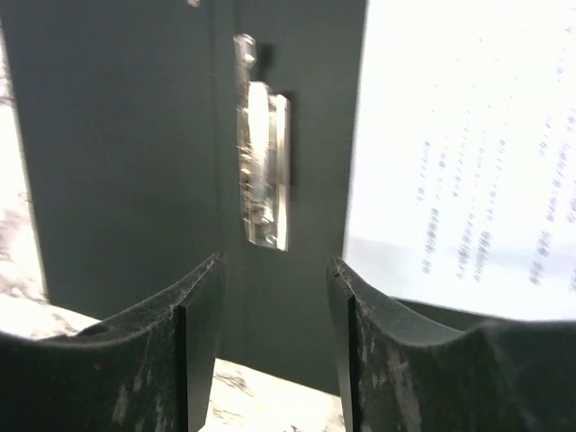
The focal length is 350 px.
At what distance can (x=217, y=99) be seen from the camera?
0.786 feet

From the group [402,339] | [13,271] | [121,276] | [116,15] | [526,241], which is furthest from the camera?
[13,271]

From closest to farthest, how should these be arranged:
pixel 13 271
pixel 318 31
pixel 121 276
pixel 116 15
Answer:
pixel 318 31, pixel 116 15, pixel 121 276, pixel 13 271

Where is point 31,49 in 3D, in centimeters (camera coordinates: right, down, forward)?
(-22.8, -15.0, 30.7)

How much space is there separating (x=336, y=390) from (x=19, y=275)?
14.89 inches

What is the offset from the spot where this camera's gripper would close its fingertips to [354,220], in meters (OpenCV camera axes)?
(0.044, -0.018, 0.067)

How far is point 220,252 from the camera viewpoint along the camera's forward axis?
0.267m

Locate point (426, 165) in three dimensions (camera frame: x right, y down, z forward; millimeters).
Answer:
(74, -29, 192)

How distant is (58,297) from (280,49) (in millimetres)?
345

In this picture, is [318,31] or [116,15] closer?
[318,31]

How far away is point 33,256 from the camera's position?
37.7cm

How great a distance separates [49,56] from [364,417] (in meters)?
0.367

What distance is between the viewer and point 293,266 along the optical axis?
0.242 metres

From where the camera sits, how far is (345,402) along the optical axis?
0.103 m

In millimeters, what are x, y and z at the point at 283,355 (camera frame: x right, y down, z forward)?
(-6, 102, 263)

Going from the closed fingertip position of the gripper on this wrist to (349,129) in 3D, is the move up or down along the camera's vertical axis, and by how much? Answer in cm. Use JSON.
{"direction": "up", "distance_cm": 7.2}

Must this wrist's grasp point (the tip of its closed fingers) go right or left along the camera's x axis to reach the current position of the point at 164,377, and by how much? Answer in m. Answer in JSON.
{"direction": "left", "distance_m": 0.021}

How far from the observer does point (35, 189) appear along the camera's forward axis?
1.145ft

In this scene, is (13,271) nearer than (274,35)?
No

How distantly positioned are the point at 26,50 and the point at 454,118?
0.359 metres

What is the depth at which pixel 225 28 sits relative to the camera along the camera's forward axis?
22.6cm

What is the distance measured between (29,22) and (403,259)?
14.29 inches

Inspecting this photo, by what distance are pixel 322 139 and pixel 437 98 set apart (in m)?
0.067

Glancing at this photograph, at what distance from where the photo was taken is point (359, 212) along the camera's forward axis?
0.213 metres

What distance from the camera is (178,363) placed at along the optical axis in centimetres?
8.5

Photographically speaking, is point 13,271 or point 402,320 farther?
point 13,271

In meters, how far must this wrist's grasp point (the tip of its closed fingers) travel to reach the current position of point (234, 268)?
0.122
